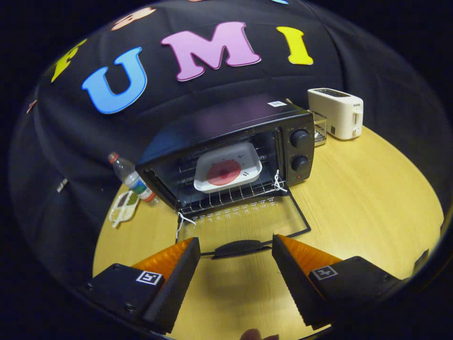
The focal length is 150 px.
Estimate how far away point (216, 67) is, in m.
0.467
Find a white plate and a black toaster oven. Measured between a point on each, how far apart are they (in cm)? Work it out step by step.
White plate: pixel (240, 152), depth ≈ 37.7 cm
Black toaster oven: pixel (259, 122), depth ≈ 23.1 cm
Difference across the image ≈ 4.2 cm
Depth difference = 37.7 - 23.1 = 14.6 cm
Straight-line distance = sqrt(difference across the image^2 + depth difference^2) = sqrt(4.2^2 + 14.6^2) = 15.2 cm
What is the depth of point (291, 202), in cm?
32.1
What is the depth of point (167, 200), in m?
0.320
